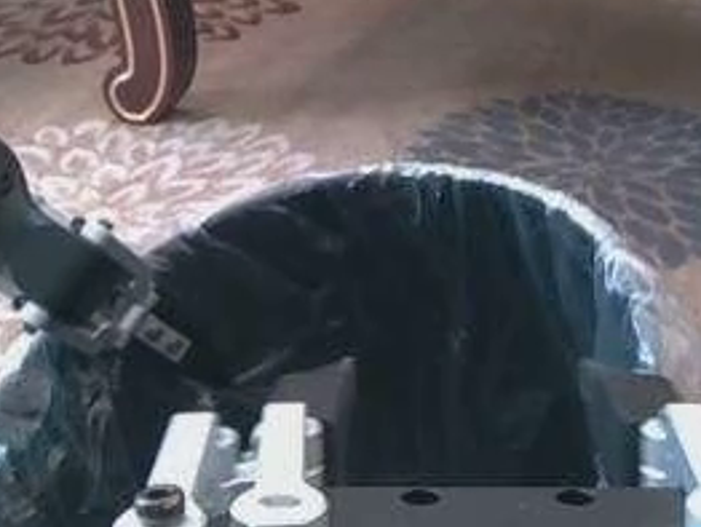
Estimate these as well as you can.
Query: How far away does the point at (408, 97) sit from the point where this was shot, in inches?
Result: It's roughly 47.2 in from the lens.
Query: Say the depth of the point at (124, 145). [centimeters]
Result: I'd estimate 110.8 cm.
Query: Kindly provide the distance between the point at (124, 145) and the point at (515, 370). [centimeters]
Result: About 82.1 cm, straight-line.
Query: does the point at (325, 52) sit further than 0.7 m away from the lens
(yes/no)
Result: Yes.
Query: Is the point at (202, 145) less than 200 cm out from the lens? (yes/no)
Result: Yes.
